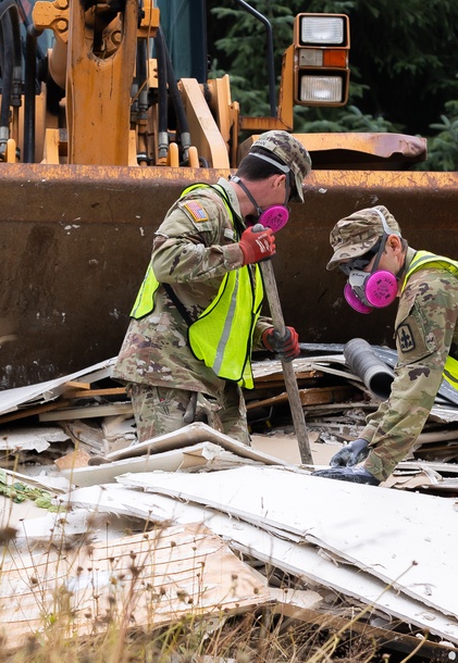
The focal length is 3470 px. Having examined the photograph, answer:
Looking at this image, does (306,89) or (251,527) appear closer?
(251,527)

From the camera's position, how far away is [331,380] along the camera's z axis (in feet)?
51.4

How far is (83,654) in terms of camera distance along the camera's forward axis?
860 cm

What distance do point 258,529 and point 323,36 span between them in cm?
676

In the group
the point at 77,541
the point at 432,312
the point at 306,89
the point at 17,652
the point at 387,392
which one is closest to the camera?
the point at 17,652

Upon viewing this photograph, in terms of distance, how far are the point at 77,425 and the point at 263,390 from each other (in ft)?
3.26

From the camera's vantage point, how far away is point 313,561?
35.9 feet

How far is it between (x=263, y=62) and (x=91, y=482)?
1250 centimetres

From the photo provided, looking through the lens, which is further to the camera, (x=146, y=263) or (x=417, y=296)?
(x=146, y=263)

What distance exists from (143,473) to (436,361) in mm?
1136

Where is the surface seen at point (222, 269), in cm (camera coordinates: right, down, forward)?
(-3, -24, 1360)

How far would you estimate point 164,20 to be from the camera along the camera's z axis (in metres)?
17.5

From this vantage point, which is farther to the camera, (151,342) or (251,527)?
(151,342)

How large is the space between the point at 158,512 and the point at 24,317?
13.3 ft

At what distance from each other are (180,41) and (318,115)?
6397mm

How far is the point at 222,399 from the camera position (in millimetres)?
14478

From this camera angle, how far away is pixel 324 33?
1765 cm

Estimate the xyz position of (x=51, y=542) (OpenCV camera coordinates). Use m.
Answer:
(-0.52, 0.61, 10.08)

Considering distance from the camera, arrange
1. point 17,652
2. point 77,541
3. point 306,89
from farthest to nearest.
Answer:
point 306,89 → point 77,541 → point 17,652

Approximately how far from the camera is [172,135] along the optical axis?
16933 millimetres

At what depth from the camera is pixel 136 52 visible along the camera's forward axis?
16027 millimetres

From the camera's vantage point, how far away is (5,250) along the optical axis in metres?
15.0

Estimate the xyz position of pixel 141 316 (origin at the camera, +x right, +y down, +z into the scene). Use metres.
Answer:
(-0.35, -0.06, 14.10)
